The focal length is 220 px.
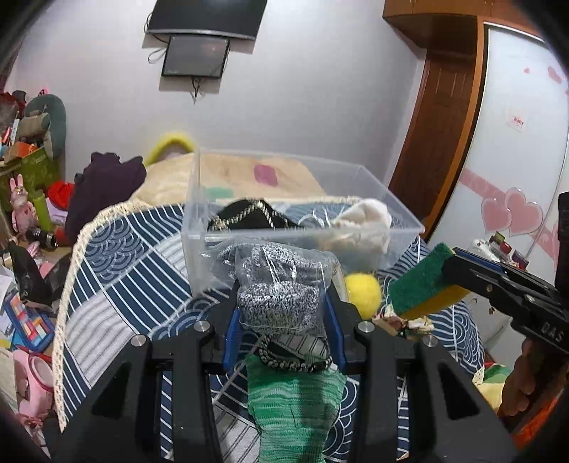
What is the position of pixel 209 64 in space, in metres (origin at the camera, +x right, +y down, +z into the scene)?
(-0.471, -1.034, 1.017)

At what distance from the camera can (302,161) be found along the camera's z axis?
0.994 feet

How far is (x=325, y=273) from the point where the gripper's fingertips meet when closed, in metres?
0.028

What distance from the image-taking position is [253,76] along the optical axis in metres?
1.223

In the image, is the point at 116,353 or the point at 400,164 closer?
the point at 116,353

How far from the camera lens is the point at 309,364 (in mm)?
144

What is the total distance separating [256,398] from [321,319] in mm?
81

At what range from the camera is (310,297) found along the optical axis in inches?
4.14

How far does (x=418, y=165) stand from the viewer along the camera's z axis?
1.856 meters

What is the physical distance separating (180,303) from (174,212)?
13.9 cm

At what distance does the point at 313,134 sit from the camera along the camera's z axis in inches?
65.99

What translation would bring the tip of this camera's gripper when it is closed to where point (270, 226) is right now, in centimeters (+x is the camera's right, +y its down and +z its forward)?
(-1.4, -3.9, 8.6)

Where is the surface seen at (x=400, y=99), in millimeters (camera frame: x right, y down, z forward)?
(1211, -1378, 1755)

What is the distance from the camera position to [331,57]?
1.306m

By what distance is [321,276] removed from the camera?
0.116m

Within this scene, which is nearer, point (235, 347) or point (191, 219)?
point (235, 347)

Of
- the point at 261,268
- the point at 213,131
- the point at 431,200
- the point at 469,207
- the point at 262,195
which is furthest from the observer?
the point at 431,200

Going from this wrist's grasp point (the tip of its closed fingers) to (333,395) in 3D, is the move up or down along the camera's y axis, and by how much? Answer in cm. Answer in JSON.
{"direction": "down", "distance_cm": 8.7}

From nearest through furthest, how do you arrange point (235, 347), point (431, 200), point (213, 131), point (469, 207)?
1. point (235, 347)
2. point (469, 207)
3. point (213, 131)
4. point (431, 200)

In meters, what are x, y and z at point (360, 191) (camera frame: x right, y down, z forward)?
(0.122, -0.064, 0.337)

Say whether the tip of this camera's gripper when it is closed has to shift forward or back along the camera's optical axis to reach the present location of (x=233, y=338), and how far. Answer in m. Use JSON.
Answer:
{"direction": "back", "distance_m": 0.052}

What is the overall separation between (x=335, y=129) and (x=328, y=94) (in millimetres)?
321

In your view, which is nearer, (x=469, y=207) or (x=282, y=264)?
(x=282, y=264)

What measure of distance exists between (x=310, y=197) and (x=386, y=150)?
7.199ft

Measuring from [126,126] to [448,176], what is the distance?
2120 mm

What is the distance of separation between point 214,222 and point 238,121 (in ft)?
4.654

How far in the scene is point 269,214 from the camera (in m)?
0.232
